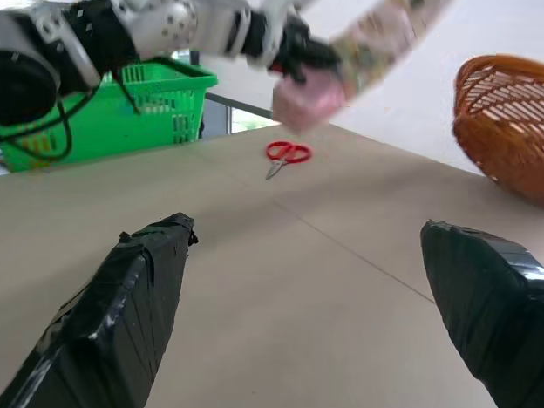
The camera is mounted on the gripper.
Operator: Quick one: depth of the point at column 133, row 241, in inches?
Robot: 3.0
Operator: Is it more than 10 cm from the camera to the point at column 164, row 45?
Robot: yes
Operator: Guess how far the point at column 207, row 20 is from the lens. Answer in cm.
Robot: 29.3
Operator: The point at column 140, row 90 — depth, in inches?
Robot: 22.0
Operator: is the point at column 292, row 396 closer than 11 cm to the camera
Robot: no
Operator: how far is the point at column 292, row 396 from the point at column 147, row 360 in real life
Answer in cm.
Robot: 18.3
